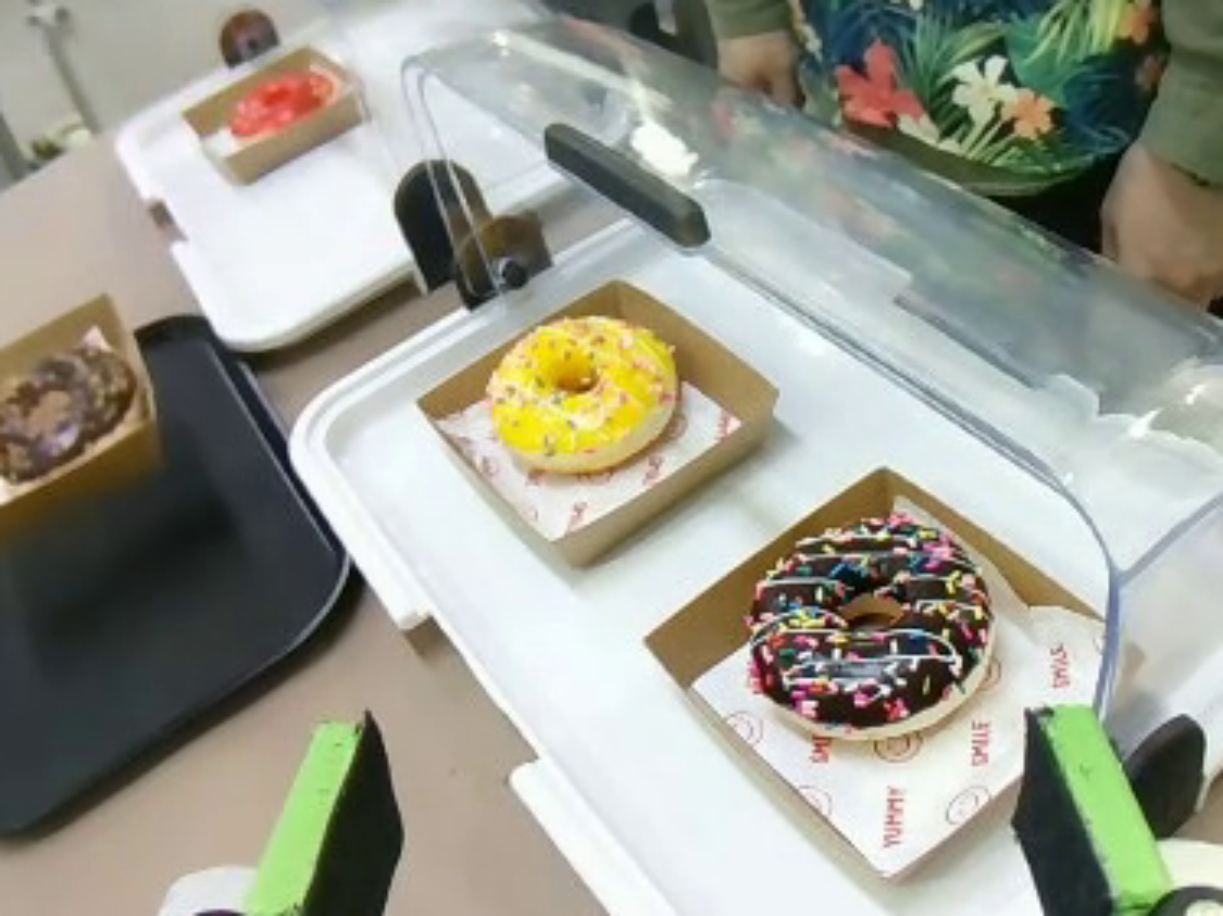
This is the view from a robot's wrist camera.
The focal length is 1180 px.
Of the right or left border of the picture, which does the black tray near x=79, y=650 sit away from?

Right.

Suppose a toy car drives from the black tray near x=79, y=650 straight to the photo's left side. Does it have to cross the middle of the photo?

No.

